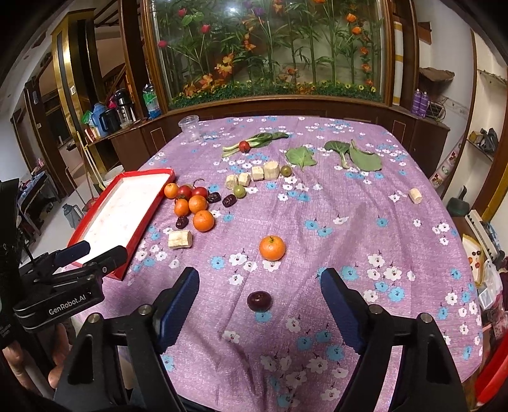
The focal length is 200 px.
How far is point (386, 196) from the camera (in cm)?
34.0
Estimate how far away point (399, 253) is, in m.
0.246
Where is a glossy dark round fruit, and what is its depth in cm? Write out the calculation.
Pixel: (259, 300)
Edges: (246, 301), (272, 301)
Span in pixels = 272 - 246 = 26 px
Real span: about 3.0 cm
Depth = focal length * real span / span in pixels = 200 * 3.0 / 26 = 23.1 cm
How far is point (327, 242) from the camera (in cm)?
27.3
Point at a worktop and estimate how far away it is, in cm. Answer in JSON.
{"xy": [364, 203], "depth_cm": 33.4}
